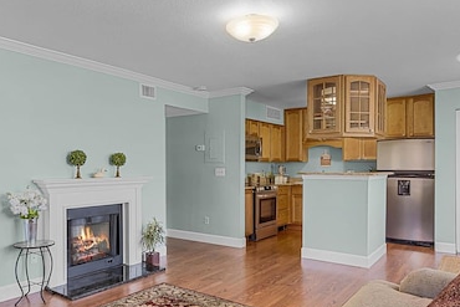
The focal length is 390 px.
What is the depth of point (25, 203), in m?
3.652
